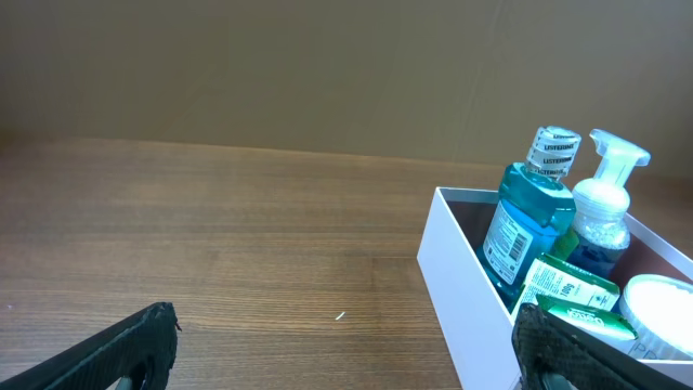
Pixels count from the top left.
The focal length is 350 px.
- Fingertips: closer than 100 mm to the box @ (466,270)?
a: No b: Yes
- a
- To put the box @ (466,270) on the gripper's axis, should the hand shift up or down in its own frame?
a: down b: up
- a
